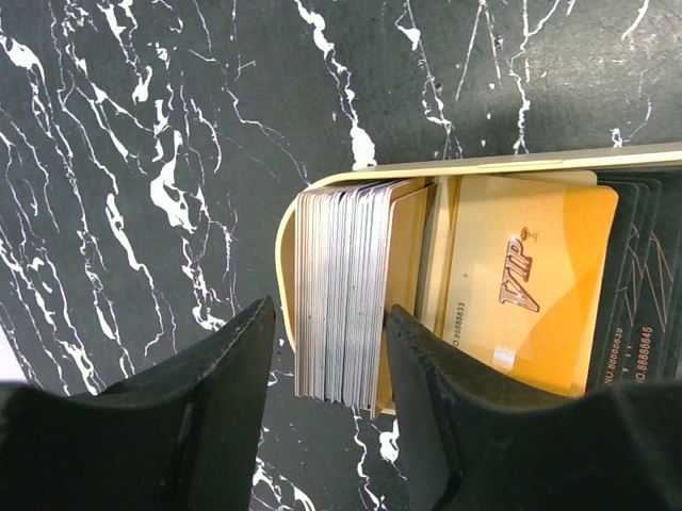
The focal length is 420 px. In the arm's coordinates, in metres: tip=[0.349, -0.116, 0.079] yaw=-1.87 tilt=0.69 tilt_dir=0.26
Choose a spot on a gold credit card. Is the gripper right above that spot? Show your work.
Gold credit card: at (531, 238)
Spot straight below the gripper: (328, 310)
Gap right in the picture: about 0.064 m
Gap up in the picture: about 0.024 m
Picture right, in the arm's axes = (cos(yaw), sin(yaw)) = (cos(-1.87), sin(-1.87)) = (-0.295, -0.956)
Picture up, in the arm's axes = (-sin(yaw), cos(yaw)) = (0.956, -0.295)
Move = gap right * picture right + gap up * picture up = 0.064 * (-0.295, -0.956) + 0.024 * (0.956, -0.295) = (0.004, -0.068) m
New position = tip + move = (0.349, -0.116) + (0.004, -0.068) = (0.353, -0.184) m
Distance to move = sqrt(0.004^2 + (-0.068)^2) = 0.068 m
Lined up (within 0.02 m)? 0.068 >= 0.02, so no
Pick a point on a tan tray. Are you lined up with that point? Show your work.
Tan tray: at (656, 153)
Spot straight below the gripper: (328, 310)
Gap right in the picture: about 0.095 m
Gap up in the picture: about 0.056 m
Picture right, in the arm's axes = (cos(yaw), sin(yaw)) = (cos(-1.87), sin(-1.87)) = (-0.295, -0.956)
Picture up, in the arm's axes = (-sin(yaw), cos(yaw)) = (0.956, -0.295)
Move = gap right * picture right + gap up * picture up = 0.095 * (-0.295, -0.956) + 0.056 * (0.956, -0.295) = (0.026, -0.107) m
New position = tip + move = (0.349, -0.116) + (0.026, -0.107) = (0.375, -0.223) m
Distance to move = sqrt(0.026^2 + (-0.107)^2) = 0.110 m
Lined up (within 0.02 m)? 0.110 >= 0.02, so no
